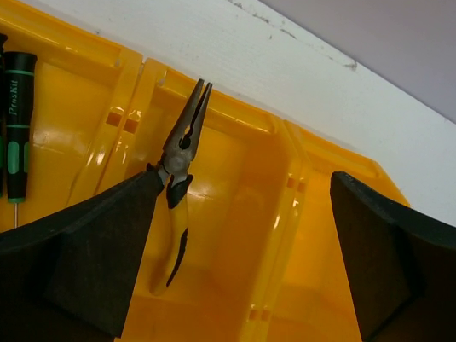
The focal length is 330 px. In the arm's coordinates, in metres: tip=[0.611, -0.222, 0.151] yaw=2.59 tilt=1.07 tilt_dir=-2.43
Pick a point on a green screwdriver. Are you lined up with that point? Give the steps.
Green screwdriver: pixel (19, 64)
Where the gripper would land if lowered vertically: (182, 178)
Gap right in the picture ~ -0.102 m
Gap up in the picture ~ 0.072 m
Picture right, in the arm's axes = (cos(yaw), sin(yaw)) = (cos(2.59), sin(2.59)) = (-0.852, 0.524)
Picture up, in the arm's axes = (-sin(yaw), cos(yaw)) = (-0.524, -0.852)
Move = gap right * picture right + gap up * picture up = -0.102 * (-0.852, 0.524) + 0.072 * (-0.524, -0.852) = (0.049, -0.115) m
New position = tip + move = (0.611, -0.222) + (0.049, -0.115) = (0.660, -0.337) m
Distance to move = sqrt(0.049**2 + (-0.115)**2) = 0.125 m
Lined up (within 0.02 m)? 0.125 >= 0.02, so no
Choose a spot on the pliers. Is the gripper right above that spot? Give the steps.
Pliers: pixel (180, 147)
Where the gripper would land if lowered vertically: (182, 178)
Gap right in the picture ~ -0.004 m
Gap up in the picture ~ 0.020 m
Picture right, in the arm's axes = (cos(yaw), sin(yaw)) = (cos(2.59), sin(2.59)) = (-0.852, 0.524)
Picture up, in the arm's axes = (-sin(yaw), cos(yaw)) = (-0.524, -0.852)
Move = gap right * picture right + gap up * picture up = -0.004 * (-0.852, 0.524) + 0.020 * (-0.524, -0.852) = (-0.007, -0.019) m
New position = tip + move = (0.611, -0.222) + (-0.007, -0.019) = (0.604, -0.241) m
Distance to move = sqrt((-0.007)**2 + (-0.019)**2) = 0.02025 m
Lined up (within 0.02 m)? 0.02025 >= 0.02, so no
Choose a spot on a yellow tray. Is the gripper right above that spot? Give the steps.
Yellow tray: pixel (262, 275)
Where the gripper would land if lowered vertically: (182, 178)
Gap right in the picture ~ 0.043 m
Gap up in the picture ~ -0.064 m
Picture right, in the arm's axes = (cos(yaw), sin(yaw)) = (cos(2.59), sin(2.59)) = (-0.852, 0.524)
Picture up, in the arm's axes = (-sin(yaw), cos(yaw)) = (-0.524, -0.852)
Move = gap right * picture right + gap up * picture up = 0.043 * (-0.852, 0.524) + (-0.064) * (-0.524, -0.852) = (-0.003, 0.077) m
New position = tip + move = (0.611, -0.222) + (-0.003, 0.077) = (0.608, -0.145) m
Distance to move = sqrt((-0.003)**2 + 0.077**2) = 0.077 m
Lined up (within 0.02 m)? 0.077 >= 0.02, so no
